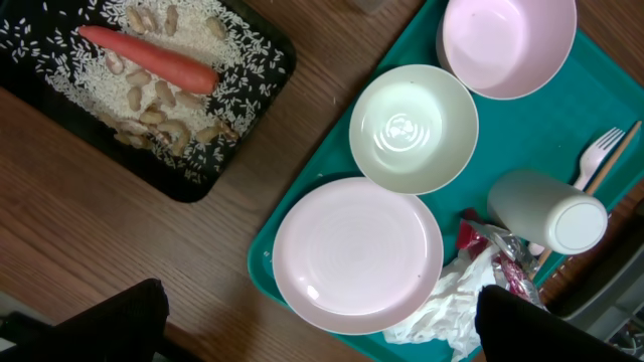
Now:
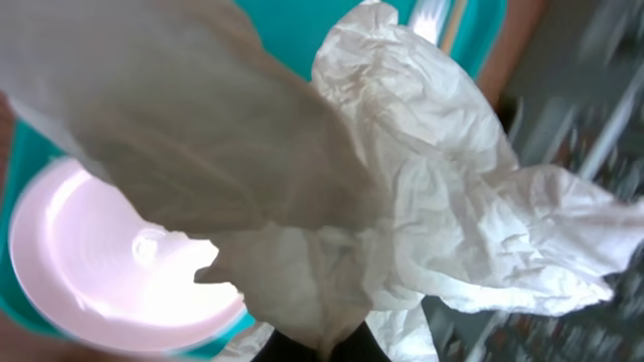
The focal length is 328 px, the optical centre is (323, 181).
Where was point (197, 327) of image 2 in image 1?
[361, 319]
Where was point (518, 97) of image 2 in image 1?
out of view
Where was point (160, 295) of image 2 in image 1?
[344, 286]
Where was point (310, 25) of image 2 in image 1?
[517, 128]
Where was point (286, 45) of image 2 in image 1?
[497, 137]
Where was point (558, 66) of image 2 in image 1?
out of view
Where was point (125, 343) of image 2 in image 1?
[310, 315]
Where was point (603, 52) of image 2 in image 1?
out of view
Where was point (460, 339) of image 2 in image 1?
out of view
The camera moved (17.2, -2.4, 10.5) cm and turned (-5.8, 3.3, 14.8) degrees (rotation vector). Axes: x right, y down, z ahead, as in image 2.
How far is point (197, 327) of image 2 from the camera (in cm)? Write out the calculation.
Same point in image 1: (361, 319)
Lens distortion: small
With the camera's turn undone = (361, 319) rotated by (5.8, -3.3, -14.8) degrees = (370, 270)
Disparity in x = 370 − 197 = 173 px
Pixels from centre = 370 − 323 = 47 px
Depth = (focal length × move right − pixels from centre × move ahead) ÷ disparity = (328 × 17.2 − 47 × 10.5) ÷ 173 = (5641.6 − 493.5) ÷ 173 = 5148.1 ÷ 173 = 29.8 cm
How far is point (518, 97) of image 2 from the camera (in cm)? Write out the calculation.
Same point in image 1: out of view, so can't triangulate
Depth by eye ≈ 27.4 cm
